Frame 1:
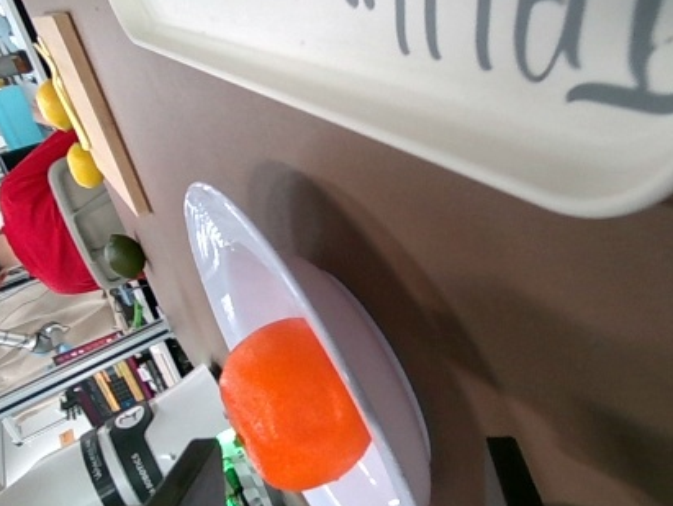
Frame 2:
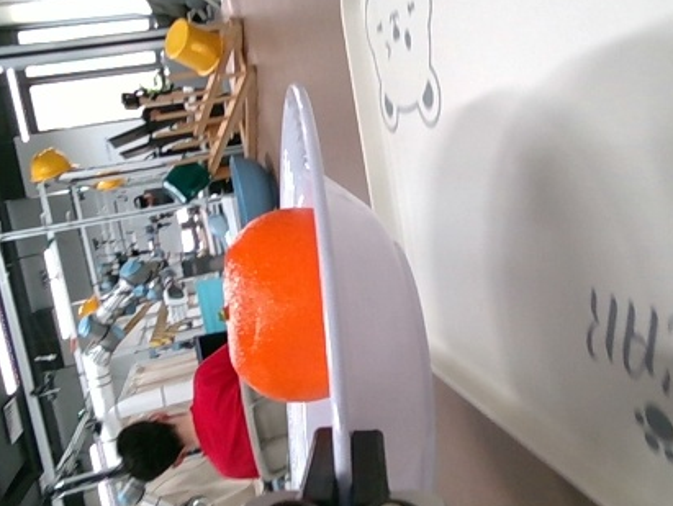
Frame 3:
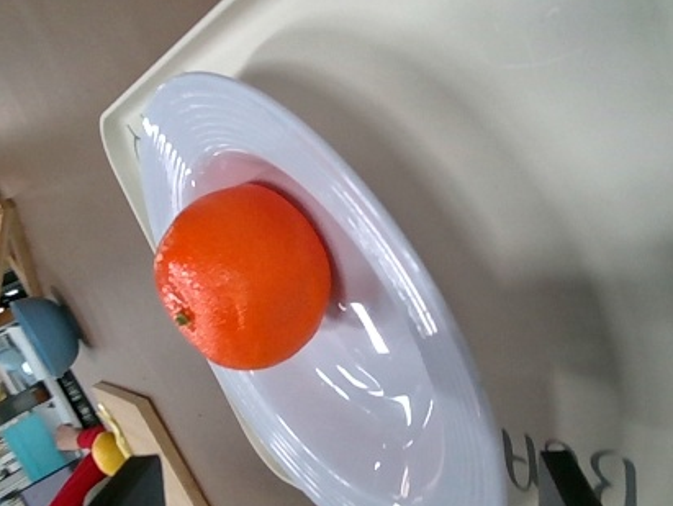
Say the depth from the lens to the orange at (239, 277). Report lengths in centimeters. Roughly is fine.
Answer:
23
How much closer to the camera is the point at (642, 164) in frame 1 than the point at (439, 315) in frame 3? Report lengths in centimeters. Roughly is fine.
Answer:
8
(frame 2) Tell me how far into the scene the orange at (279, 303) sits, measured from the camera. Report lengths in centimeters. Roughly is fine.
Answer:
20
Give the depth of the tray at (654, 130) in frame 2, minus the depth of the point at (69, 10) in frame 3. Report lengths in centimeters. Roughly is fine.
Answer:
-22
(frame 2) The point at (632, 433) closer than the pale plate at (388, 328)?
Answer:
No
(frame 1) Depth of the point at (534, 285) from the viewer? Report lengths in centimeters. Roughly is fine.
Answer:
15
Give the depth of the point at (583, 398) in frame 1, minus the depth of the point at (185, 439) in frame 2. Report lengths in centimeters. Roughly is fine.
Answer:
-200
